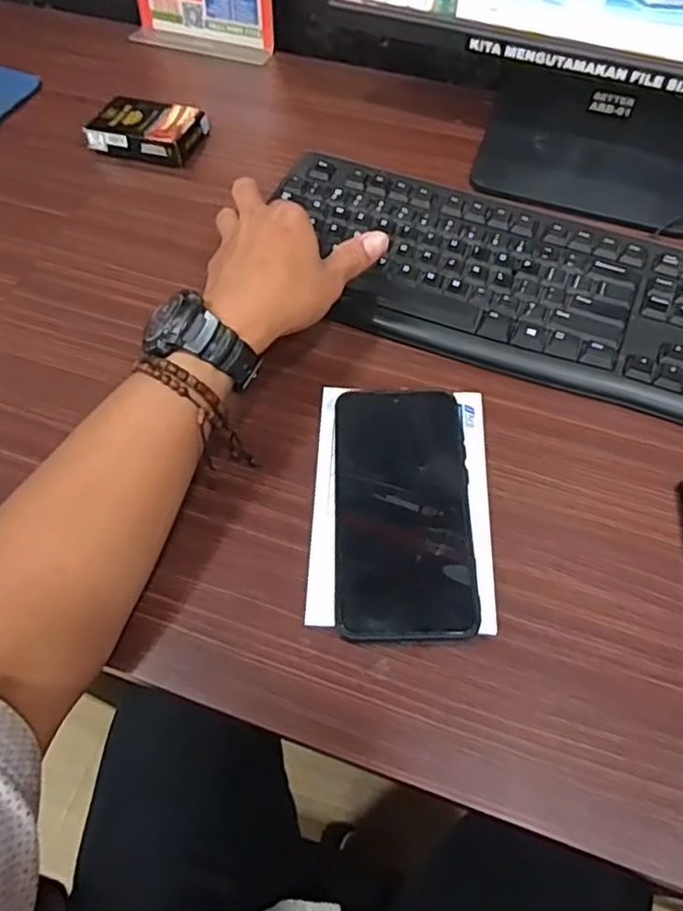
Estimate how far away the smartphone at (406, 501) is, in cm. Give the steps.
Edge pixels: (407, 392), (406, 641)
True size across the view ~ 15.1 cm
Apparent size = sqrt((407 - 406)**2 + (641 - 392)**2) = 249 px
Focal length ~ 640 px
Depth = focal length * true size / apparent size = 640 * 15.1 / 249 = 38.8 cm
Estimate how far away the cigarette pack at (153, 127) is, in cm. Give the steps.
Edge pixels: (88, 121), (204, 140)
True size across the view ~ 10.4 cm
Apparent size = sqrt((204 - 88)**2 + (140 - 121)**2) = 118 px
Depth = focal length * true size / apparent size = 640 * 10.4 / 118 = 56.4 cm
